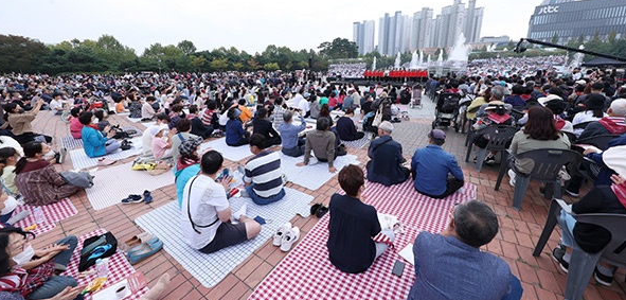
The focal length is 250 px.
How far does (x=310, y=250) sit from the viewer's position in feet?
9.78

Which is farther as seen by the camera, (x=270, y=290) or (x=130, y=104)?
(x=130, y=104)

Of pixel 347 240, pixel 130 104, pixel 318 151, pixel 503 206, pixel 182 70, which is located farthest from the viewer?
pixel 182 70

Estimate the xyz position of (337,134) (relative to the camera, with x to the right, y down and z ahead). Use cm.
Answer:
(65, -42, 663)

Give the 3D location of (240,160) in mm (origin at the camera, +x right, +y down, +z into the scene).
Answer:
(-1704, 249, 5972)

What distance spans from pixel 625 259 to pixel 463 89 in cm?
972

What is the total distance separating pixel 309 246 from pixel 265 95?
10201 millimetres

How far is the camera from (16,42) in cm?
3970

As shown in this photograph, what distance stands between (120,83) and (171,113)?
73.9ft

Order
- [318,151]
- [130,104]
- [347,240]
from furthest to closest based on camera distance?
1. [130,104]
2. [318,151]
3. [347,240]

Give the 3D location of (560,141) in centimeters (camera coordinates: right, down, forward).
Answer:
(333, -12, 333)

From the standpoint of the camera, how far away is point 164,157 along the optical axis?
5.72 m

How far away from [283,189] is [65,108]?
14.4m

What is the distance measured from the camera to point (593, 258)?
2090 millimetres

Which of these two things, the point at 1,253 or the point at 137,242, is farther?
the point at 137,242

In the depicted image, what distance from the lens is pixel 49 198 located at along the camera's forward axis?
4024mm

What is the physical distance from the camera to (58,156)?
598 cm

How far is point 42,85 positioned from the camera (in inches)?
810

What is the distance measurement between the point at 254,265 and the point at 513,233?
329 cm

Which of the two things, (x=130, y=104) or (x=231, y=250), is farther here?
(x=130, y=104)

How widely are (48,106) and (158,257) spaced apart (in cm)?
1677

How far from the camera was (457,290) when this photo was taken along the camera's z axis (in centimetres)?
143

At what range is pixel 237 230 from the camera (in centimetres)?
303
